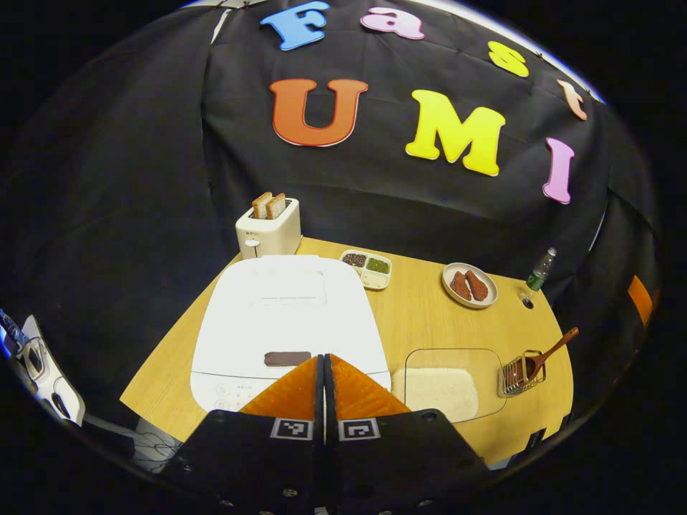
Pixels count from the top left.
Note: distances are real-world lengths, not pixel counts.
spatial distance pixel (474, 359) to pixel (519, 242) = 62.6 cm
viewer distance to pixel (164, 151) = 47.6 cm
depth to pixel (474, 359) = 40.4 cm
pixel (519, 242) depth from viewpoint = 72.5 cm
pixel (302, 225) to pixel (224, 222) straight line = 32.6 cm
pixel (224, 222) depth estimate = 81.7 cm
